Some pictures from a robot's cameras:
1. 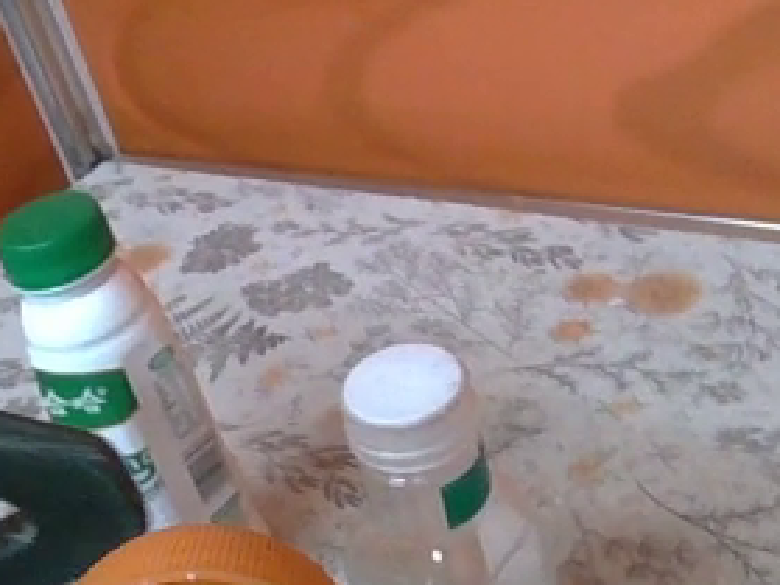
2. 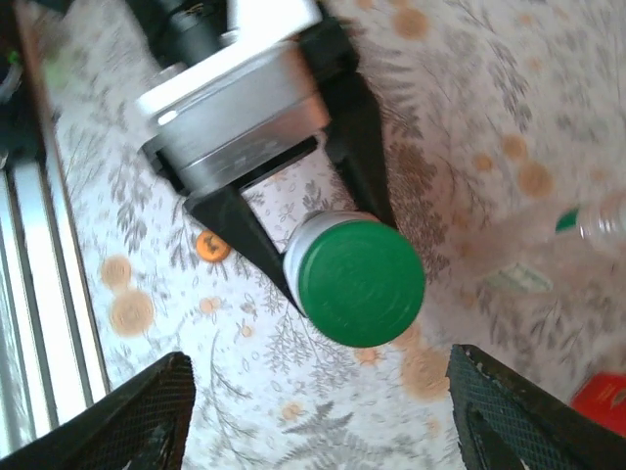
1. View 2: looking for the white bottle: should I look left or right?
Right
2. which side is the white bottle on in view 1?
Left
